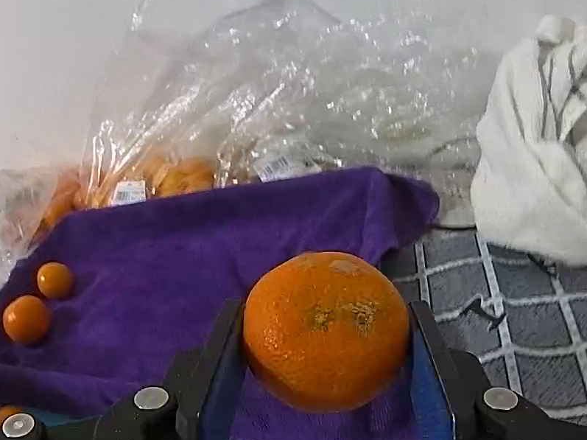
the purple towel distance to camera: 36.0 centimeters
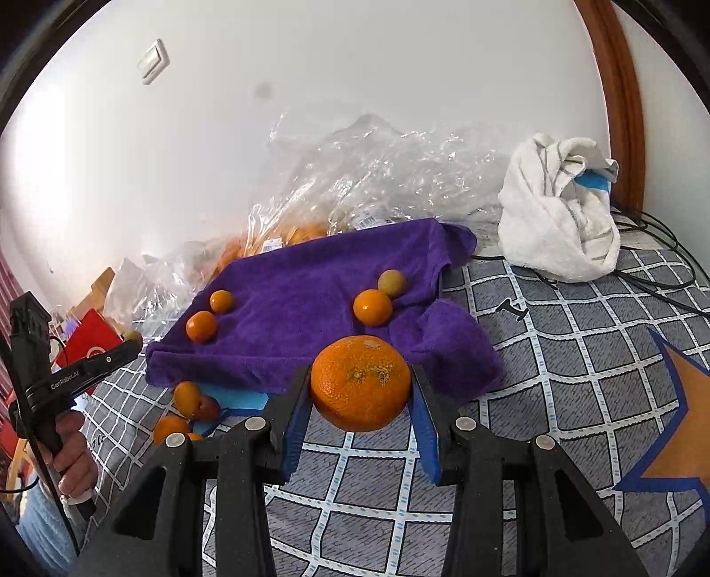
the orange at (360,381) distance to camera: 9.9 centimeters
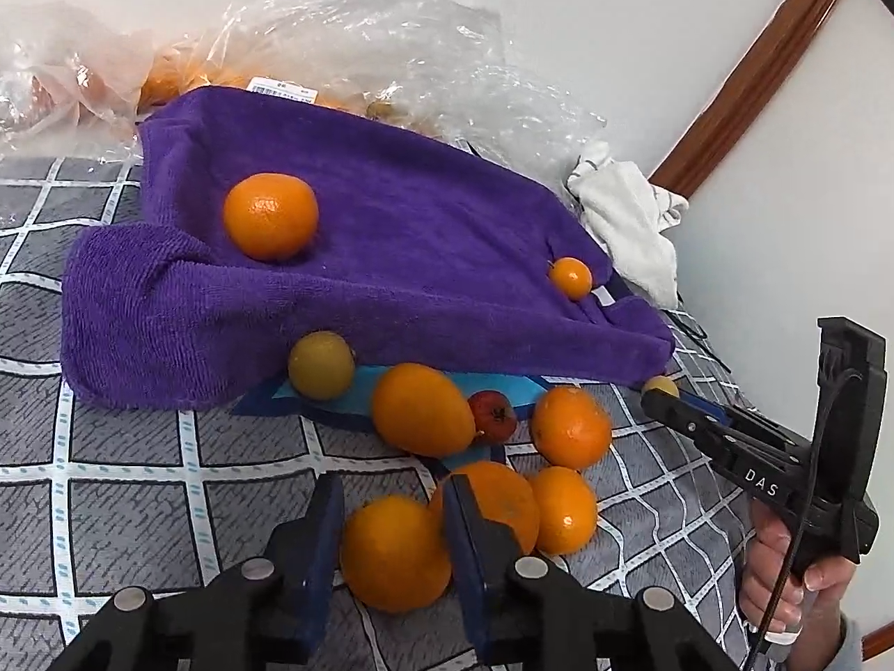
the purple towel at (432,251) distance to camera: 25.5 centimeters
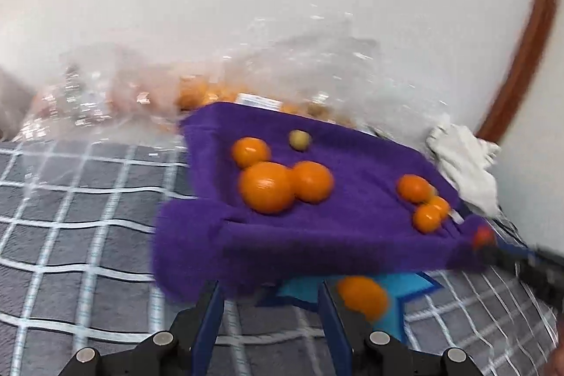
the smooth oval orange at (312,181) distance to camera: 22.8 centimeters
